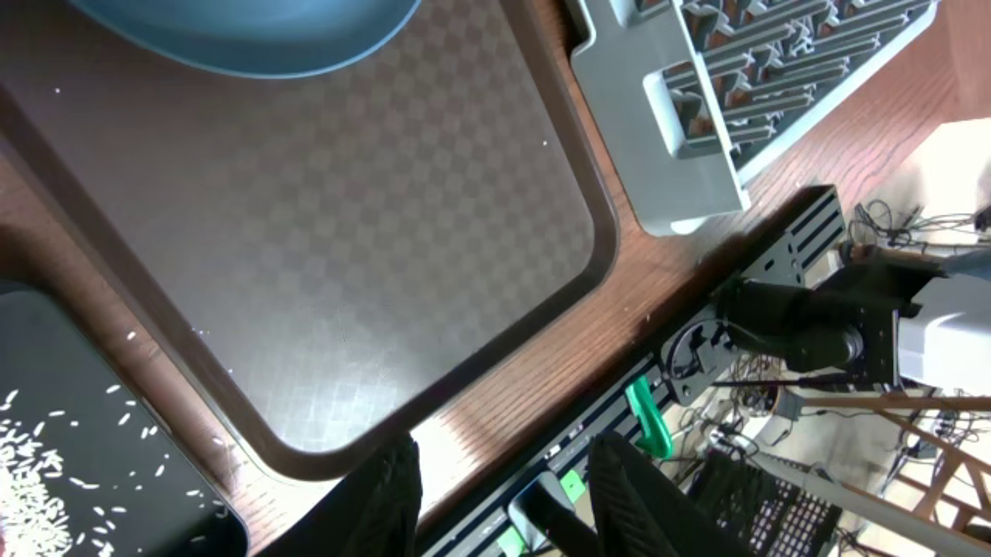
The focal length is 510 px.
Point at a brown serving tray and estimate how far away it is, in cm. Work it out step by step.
Position in the image: (342, 223)
Endpoints: (78, 239), (617, 239)
Apparent span = 617 - 78 = 539 px
Real span ≈ 34.0 cm
Distance = focal length * real span / apparent span = 510 * 34.0 / 539 = 32.2 cm
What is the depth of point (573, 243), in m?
0.40
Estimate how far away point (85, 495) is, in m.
0.26
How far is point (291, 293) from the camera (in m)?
0.30
